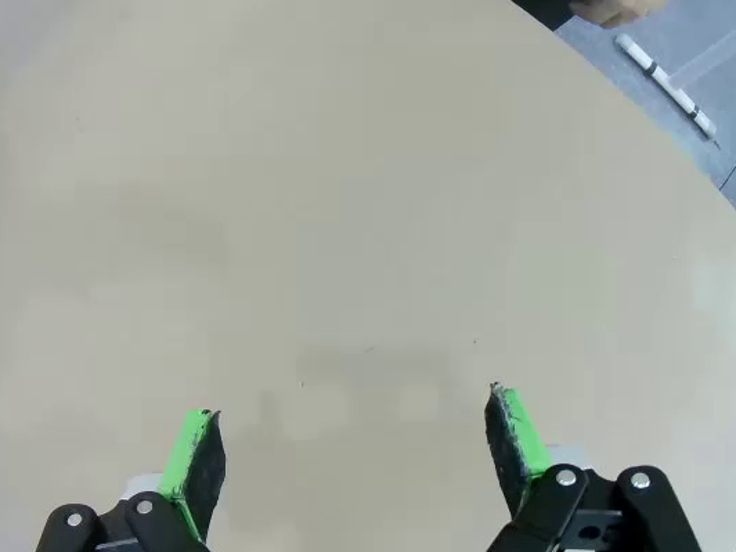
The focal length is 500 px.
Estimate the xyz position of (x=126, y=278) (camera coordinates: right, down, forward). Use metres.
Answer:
(-0.129, 0.002, 0.245)

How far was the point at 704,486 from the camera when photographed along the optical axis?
293 millimetres

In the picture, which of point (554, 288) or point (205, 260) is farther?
point (554, 288)

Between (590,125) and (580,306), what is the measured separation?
5.00 inches

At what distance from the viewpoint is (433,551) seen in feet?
0.83

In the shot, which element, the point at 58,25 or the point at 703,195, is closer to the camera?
the point at 58,25

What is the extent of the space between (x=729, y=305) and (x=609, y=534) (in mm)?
324

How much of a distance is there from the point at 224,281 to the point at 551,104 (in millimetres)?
238

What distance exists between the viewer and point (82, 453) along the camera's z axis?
8.94 inches

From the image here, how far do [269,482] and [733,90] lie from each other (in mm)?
1802

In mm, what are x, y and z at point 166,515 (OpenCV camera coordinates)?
(-42, 50, 90)

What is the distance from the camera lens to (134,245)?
248 mm

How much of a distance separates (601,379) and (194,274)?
250mm

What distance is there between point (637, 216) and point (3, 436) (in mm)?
423

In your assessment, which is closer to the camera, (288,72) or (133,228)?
(133,228)

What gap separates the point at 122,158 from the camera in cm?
25.2

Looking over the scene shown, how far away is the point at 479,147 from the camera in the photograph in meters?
0.29

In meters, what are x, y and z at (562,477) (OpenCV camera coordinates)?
(0.042, 0.044, 0.097)

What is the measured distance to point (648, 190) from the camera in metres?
0.31

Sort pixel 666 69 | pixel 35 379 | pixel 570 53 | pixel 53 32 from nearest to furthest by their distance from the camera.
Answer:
1. pixel 35 379
2. pixel 53 32
3. pixel 570 53
4. pixel 666 69

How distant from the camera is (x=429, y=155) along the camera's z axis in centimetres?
28.5

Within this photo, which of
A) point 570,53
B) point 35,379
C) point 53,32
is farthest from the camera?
point 570,53

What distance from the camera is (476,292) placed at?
27.8 cm
